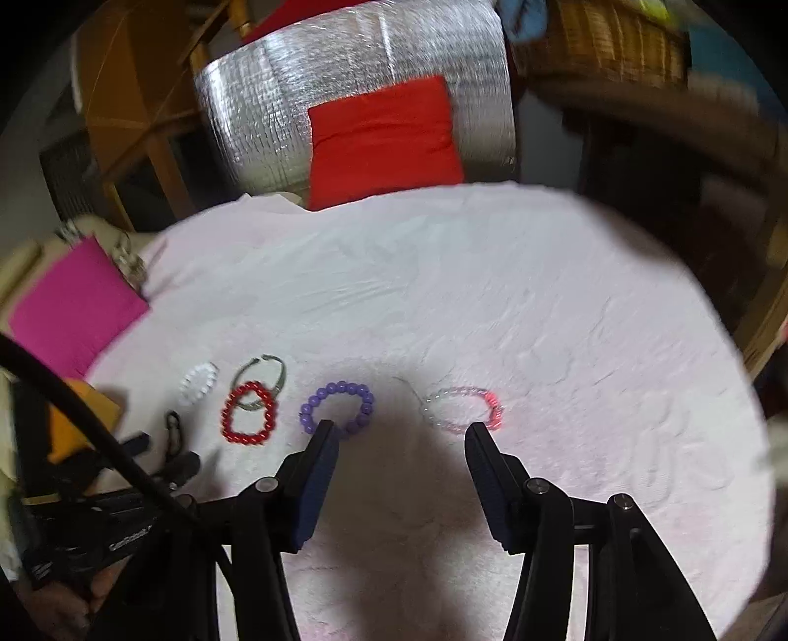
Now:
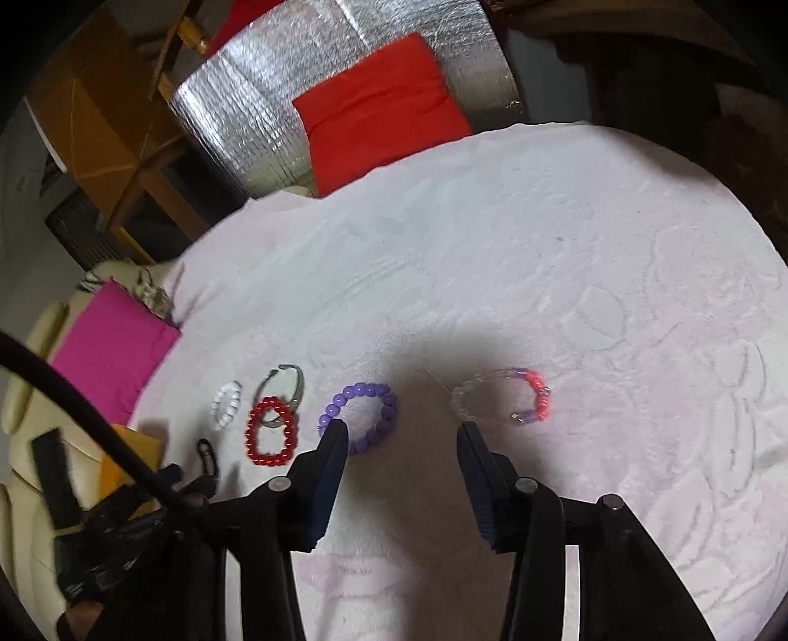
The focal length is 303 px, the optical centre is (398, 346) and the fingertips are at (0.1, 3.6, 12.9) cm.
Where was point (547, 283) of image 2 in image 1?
[511, 326]
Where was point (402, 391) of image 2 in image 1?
[380, 393]
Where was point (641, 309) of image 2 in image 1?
[585, 357]
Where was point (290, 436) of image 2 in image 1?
[270, 419]
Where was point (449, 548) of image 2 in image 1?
[413, 525]
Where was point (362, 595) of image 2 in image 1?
[329, 567]
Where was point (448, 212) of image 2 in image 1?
[435, 251]
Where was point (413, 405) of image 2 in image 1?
[389, 405]
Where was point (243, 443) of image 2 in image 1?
[217, 420]
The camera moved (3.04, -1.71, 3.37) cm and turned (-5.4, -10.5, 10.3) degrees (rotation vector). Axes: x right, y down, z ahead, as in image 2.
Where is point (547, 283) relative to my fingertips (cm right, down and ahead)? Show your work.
In image 1: (511, 326)
Lens distortion: too large to triangulate
Depth by eye ≈ 19.7 cm
Right of the camera ≈ 10.7 cm
Down from the camera ≈ -4.6 cm
From the fingertips = (right, down, depth) − fingertips = (10.7, -4.6, 19.7) − (0.1, 3.6, 12.9) = (10.6, -8.2, 6.8) cm
Between the fingers? no
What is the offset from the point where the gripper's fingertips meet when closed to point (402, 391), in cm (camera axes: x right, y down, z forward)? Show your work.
In image 1: (380, 393)
Lens distortion: small
With the camera's turn undone = (380, 393) rotated by (5.4, 10.5, -10.3) degrees = (442, 362)
Shift in x = 442 − 402 = 40 px
Pixels from centre = 442 − 398 = 44 px
Depth = (focal length × move right − pixels from centre × move ahead) ÷ shift = (303 × 3.04 − 44 × 3.37) ÷ 40 = (921.12 − 148.28) ÷ 40 = 772.84 ÷ 40 = 19.3 cm
Right of the camera = (x − centre x) × depth ÷ focal length = (402 − 398) × 19.3 ÷ 303 = 0.3 cm
Down from the camera = (y − centre y) × depth ÷ focal length = (391 − 346) × 19.3 ÷ 303 = 2.9 cm
From the fingertips = (right, down, depth) − fingertips = (0.3, 2.9, 19.3) − (0.1, 3.6, 12.9) = (0.2, -0.7, 6.4) cm
Between the fingers? no
